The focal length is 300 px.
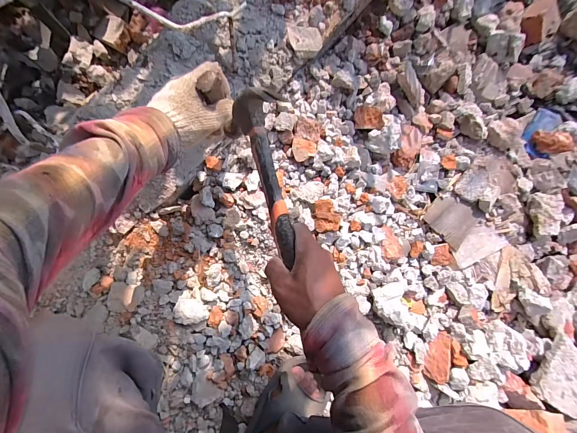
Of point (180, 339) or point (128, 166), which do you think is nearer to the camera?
point (128, 166)

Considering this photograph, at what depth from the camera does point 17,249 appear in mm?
190

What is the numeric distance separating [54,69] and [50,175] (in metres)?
1.030

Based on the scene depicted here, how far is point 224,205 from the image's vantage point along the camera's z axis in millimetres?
534

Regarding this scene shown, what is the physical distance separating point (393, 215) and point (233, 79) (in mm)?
401

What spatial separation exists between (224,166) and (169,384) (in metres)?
0.374

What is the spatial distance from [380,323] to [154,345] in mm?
404

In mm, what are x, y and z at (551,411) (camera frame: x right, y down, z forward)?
(495, 367, 569)

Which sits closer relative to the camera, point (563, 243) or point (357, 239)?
point (357, 239)

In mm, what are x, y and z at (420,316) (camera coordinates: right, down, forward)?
(256, 193, 585)

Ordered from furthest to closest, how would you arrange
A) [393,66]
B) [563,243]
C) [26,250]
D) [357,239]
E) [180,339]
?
[563,243] → [393,66] → [357,239] → [180,339] → [26,250]

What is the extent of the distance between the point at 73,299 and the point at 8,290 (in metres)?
0.422

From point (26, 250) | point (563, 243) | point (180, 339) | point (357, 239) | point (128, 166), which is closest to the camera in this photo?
point (26, 250)

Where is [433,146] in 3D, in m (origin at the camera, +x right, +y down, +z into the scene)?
(0.326, -0.156, 0.679)

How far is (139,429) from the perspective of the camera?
0.787 ft

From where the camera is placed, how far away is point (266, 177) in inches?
13.27

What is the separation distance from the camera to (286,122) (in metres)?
0.535

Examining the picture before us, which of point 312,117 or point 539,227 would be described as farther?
point 539,227

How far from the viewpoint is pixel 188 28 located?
13.22 inches

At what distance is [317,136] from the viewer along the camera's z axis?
0.568 metres

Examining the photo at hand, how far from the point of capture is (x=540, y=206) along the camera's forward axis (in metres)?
0.655

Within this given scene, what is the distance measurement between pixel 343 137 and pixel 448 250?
12.43 inches

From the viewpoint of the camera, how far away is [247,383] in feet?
1.753
